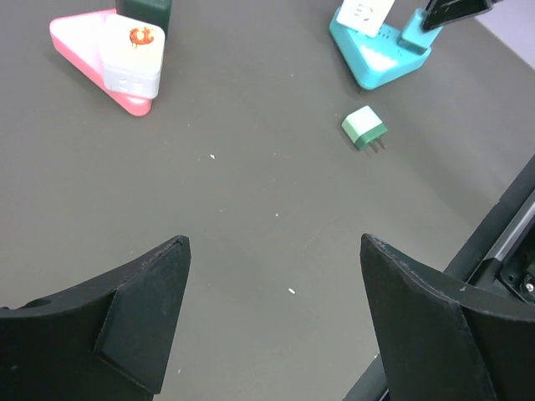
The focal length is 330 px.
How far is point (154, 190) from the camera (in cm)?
37.8
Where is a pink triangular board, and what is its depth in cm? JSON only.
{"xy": [75, 33], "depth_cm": 36.6}
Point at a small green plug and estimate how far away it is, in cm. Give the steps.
Location: (364, 129)
Edge pixels: (352, 142), (380, 121)
Span in the image = sqrt((380 - 352)^2 + (142 - 121)^2) = 35 px
Physical span: about 4.5 cm
Distance = focal length * physical span / span in the image = 330 * 4.5 / 35 = 42.4 cm
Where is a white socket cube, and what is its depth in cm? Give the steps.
Location: (130, 50)
Edge pixels: (125, 93), (135, 20)
Span in the image = sqrt((135 - 125)^2 + (93 - 20)^2) = 74 px
Physical span: about 7.4 cm
Distance = focal length * physical span / span in the image = 330 * 7.4 / 74 = 33.0 cm
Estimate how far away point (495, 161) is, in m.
0.47
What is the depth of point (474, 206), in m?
0.45
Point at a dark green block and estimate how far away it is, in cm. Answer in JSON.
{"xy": [153, 12], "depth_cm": 35.9}
